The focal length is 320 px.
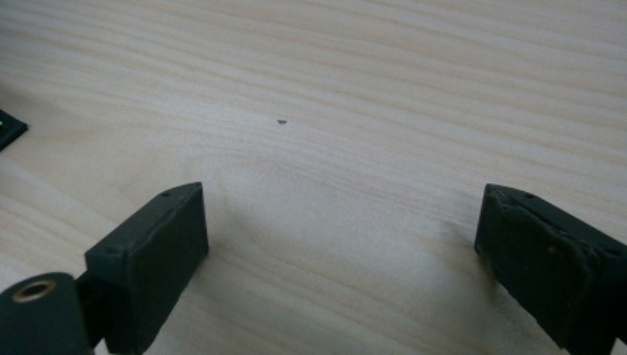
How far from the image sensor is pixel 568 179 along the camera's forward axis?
0.365 feet

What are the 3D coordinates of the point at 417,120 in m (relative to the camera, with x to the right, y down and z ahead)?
(0.040, -0.022, 0.124)

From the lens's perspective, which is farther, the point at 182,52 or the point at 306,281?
the point at 182,52

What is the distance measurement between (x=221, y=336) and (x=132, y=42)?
0.436ft

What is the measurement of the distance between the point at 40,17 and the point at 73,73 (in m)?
0.047

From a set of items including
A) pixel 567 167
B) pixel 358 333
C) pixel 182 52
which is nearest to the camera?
pixel 358 333

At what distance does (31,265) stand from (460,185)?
0.139 meters

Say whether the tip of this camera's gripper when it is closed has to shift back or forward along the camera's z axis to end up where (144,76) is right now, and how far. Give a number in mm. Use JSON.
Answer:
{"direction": "forward", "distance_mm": 23}

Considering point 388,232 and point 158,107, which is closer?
point 388,232

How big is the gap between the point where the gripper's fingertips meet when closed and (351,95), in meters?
0.044

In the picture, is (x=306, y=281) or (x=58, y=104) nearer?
(x=306, y=281)

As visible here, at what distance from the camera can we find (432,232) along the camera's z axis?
10.2cm

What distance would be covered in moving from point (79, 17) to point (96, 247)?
0.152 metres

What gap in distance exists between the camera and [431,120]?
0.124m

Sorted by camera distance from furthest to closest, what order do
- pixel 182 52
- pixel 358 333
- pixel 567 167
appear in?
pixel 182 52, pixel 567 167, pixel 358 333

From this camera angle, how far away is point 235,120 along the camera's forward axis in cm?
12.4

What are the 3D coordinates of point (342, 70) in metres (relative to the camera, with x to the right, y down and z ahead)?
(0.012, -0.045, 0.136)

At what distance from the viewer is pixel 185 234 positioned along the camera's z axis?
7.5cm

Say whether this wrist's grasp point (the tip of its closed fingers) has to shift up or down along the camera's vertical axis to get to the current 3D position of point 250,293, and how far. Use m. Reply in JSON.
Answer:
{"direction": "down", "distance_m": 0.028}

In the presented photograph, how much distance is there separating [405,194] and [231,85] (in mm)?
82

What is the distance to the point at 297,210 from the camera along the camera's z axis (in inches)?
4.18

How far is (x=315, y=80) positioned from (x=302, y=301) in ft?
0.283

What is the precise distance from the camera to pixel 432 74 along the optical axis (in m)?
0.135

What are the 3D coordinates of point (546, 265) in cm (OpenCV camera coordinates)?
(4.7, 1.8, 6.4)

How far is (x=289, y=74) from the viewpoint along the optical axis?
0.444 feet

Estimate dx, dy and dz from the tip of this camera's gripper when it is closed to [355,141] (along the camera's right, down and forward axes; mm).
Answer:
(7, -20, 7)

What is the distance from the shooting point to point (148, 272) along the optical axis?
61 mm
